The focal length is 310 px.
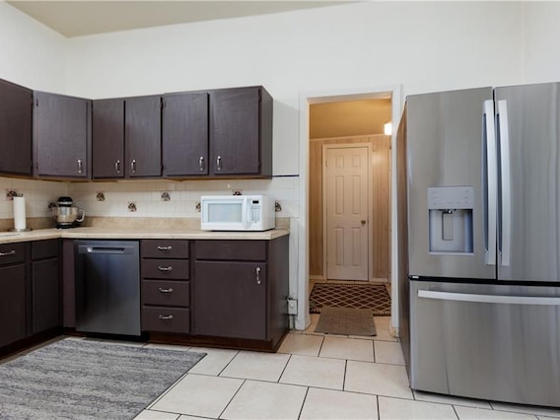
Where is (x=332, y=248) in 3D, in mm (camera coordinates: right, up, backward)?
(904, -664, -5305)

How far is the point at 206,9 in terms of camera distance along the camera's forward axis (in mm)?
2941

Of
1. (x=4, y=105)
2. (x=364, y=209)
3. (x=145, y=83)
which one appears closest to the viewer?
(x=4, y=105)

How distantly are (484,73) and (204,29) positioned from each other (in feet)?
8.57

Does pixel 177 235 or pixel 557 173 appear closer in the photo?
pixel 557 173

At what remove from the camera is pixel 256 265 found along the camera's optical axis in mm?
2380

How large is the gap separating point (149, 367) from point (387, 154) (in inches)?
173

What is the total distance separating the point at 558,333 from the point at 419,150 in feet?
4.01

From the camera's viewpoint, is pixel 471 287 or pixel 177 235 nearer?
pixel 471 287

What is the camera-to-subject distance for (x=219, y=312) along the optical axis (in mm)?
2452

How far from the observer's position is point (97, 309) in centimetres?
266

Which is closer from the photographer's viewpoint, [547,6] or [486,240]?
[486,240]

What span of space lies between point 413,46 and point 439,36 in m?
0.22

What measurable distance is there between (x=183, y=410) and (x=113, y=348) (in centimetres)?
113

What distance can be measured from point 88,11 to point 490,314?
408 centimetres

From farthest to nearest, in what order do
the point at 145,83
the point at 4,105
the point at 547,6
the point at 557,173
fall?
1. the point at 145,83
2. the point at 4,105
3. the point at 547,6
4. the point at 557,173

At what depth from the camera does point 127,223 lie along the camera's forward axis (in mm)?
3349

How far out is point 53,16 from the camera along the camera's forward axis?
3122 mm

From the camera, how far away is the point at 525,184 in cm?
164

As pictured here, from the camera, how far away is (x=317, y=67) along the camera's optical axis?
9.46 ft

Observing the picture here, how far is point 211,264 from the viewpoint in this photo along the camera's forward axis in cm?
246

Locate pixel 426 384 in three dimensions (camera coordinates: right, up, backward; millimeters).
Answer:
(853, -1012, -1789)

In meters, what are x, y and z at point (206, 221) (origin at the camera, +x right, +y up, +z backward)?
(-0.61, -0.09, -2.64)
